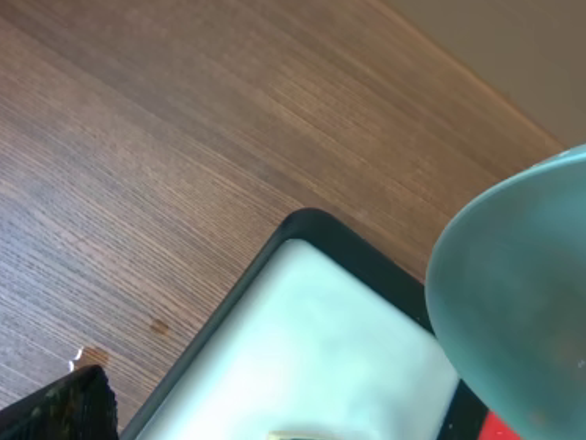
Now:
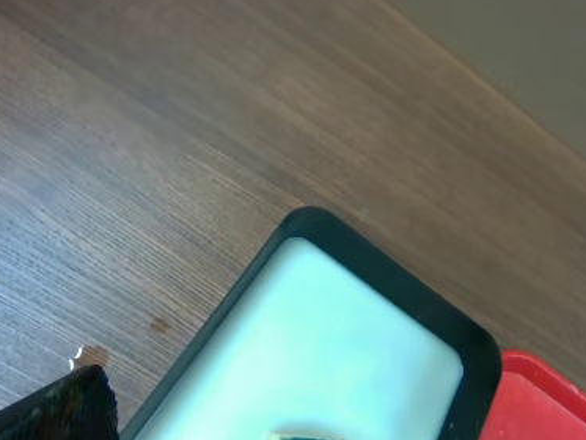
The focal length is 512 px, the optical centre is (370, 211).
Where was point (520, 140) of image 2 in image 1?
[519, 142]
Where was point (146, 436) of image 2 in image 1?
[146, 437]
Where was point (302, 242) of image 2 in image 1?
[301, 244]
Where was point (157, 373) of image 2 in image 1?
[157, 374]
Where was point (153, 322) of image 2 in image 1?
[152, 324]
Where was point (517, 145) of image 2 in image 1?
[516, 147]
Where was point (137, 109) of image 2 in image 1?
[137, 111]
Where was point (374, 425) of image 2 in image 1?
[373, 426]
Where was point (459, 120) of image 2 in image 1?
[458, 122]
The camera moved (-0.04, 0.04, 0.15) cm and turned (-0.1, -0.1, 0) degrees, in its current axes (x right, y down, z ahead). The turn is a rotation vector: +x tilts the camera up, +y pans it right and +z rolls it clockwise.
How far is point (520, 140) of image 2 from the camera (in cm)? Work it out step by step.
Same point in image 1: (519, 142)
Lens distortion: small
With the camera's turn undone = (519, 142) rotated by (0.1, 0.1, 0) degrees = (520, 141)
Disparity in y = 141 − 140 = 1 px, too small to triangulate
Estimated depth ≈ 52.4 cm
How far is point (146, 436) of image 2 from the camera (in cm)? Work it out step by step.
Same point in image 1: (146, 437)
Lens distortion: small
With the camera's turn undone = (146, 437) rotated by (0.1, 0.1, 0) degrees = (147, 436)
Disparity in x = 147 − 146 = 1 px, too small to triangulate
Estimated depth ≈ 28.6 cm
